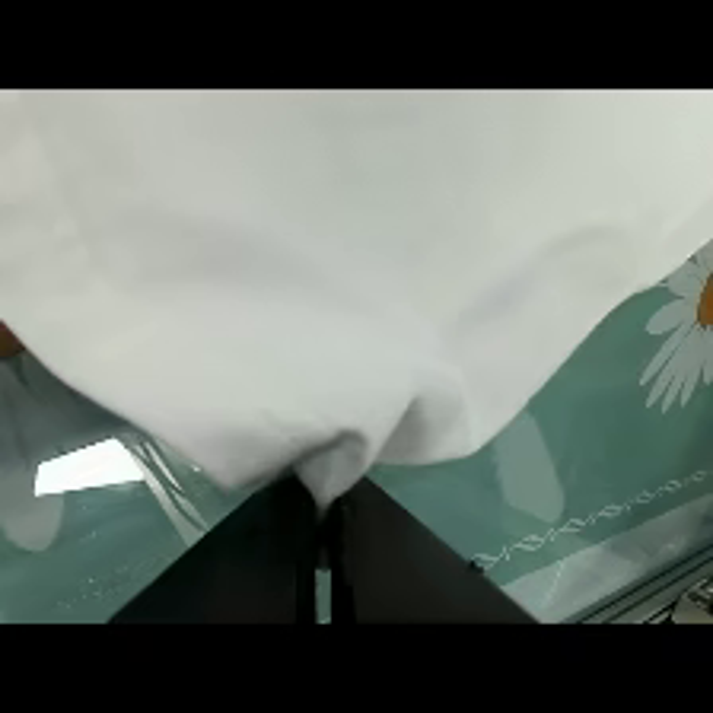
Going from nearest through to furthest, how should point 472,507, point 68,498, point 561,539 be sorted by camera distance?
point 68,498, point 472,507, point 561,539

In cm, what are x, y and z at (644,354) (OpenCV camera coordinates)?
(13.0, -0.6, 31.8)

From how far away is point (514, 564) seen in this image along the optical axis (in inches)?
12.78

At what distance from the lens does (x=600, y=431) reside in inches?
12.75

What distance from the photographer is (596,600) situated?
41.7 cm

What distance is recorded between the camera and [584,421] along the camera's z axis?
1.015 ft

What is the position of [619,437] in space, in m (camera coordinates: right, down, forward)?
(0.127, 0.031, 0.340)

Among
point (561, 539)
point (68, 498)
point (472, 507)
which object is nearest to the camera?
point (68, 498)

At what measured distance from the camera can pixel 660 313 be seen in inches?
12.24

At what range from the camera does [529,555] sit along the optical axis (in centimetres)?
33.2

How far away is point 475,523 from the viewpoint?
285 millimetres

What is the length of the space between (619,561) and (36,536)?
0.341 metres

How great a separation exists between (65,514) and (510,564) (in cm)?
21.3

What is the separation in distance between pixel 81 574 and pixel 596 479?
9.71 inches

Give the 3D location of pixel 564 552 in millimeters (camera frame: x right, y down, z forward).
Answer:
(108, 86, 356)

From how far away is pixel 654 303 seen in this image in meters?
0.301

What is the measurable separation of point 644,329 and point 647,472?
0.355ft

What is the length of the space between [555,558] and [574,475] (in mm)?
49

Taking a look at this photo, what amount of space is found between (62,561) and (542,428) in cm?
18.6

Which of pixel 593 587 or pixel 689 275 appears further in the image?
pixel 593 587

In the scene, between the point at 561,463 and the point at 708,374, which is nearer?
the point at 561,463

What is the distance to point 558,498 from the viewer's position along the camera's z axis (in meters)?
0.326

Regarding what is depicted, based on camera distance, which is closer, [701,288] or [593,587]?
[701,288]
